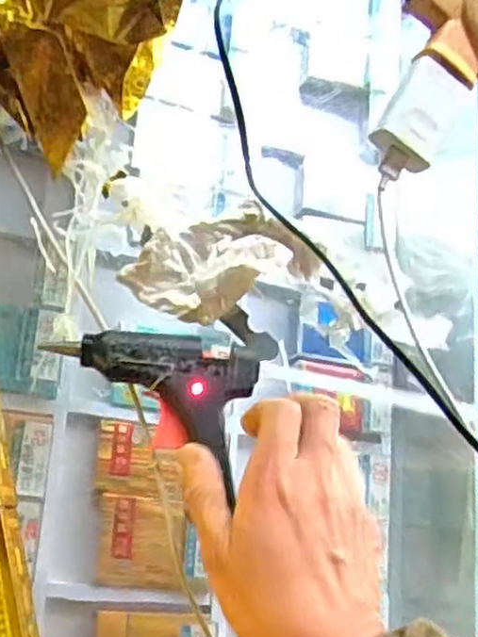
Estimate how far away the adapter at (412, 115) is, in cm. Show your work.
Opposite edges: (450, 73), (392, 173)
True size: about 7.0 cm
Size in the image = sqrt((450 - 392)^2 + (173 - 73)^2) = 116 px
Focal length: about 710 px
Depth = focal length * true size / size in the image = 710 * 7.0 / 116 = 42.8 cm
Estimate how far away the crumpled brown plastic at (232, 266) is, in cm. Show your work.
Opposite edges: (139, 300), (290, 231)
True size: about 9.8 cm
Size in the image = sqrt((290 - 139)^2 + (300 - 231)^2) = 166 px
Depth = focal length * true size / size in the image = 710 * 9.8 / 166 = 41.9 cm
